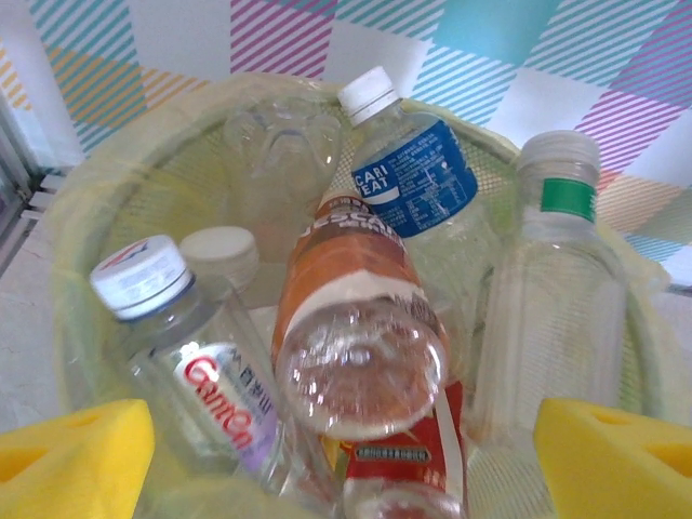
<question>Depth comparison between the orange-labelled bottle @ (351,293) and the blue-labelled bottle @ (416,178): which is farther?
[1] the blue-labelled bottle
[2] the orange-labelled bottle</question>
<answer>1</answer>
<question>Along the camera's viewing axis, how much farther is the spot at pixel (641,30) than the spot at pixel (103,448)?
[1] 277 mm
[2] 575 mm
[3] 134 mm</question>
<answer>1</answer>
<question>More than 310 mm between the camera and the spot at pixel (535,217)?
[1] No
[2] Yes</question>
<answer>1</answer>
<question>Tell me the distance from the viewpoint to the spot at pixel (263,497).
[1] 143 mm
[2] 1463 mm
[3] 310 mm
[4] 673 mm</question>
<answer>1</answer>
<question>How far is the spot at pixel (619,210) from me, looking through this camera?
[1] 525 mm
[2] 900 mm</question>
<answer>1</answer>
